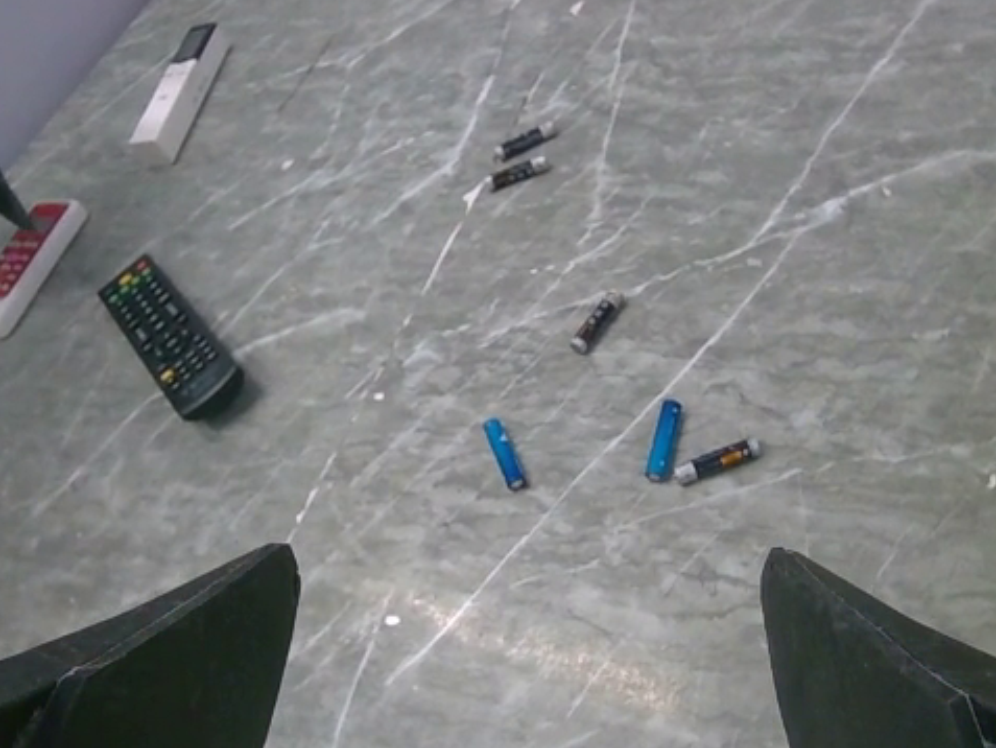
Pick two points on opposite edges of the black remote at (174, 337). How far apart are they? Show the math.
Actual size ≈ 4.6 cm
Endpoints: (143, 362), (199, 318)
Size in the image = √((199 − 143)² + (362 − 318)²) = 71 px
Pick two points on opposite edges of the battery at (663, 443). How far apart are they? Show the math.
Actual size ≈ 4.5 cm
Endpoints: (656, 482), (672, 399)
Size in the image = √((672 − 656)² + (482 − 399)²) = 85 px
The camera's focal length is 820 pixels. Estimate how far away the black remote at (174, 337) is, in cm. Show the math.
Depth = focal length × actual size / size in the image = 820 × 4.6 / 71 = 53.1 cm
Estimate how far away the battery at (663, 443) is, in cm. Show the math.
Depth = focal length × actual size / size in the image = 820 × 4.5 / 85 = 43.4 cm
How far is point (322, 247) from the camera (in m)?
0.573
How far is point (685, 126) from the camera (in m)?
0.530
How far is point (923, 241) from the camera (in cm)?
43.8
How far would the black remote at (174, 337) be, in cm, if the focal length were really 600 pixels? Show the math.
Depth = focal length × actual size / size in the image = 600 × 4.6 / 71 = 38.9 cm
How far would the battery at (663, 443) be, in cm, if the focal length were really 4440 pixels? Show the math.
Depth = focal length × actual size / size in the image = 4440 × 4.5 / 85 = 235.1 cm
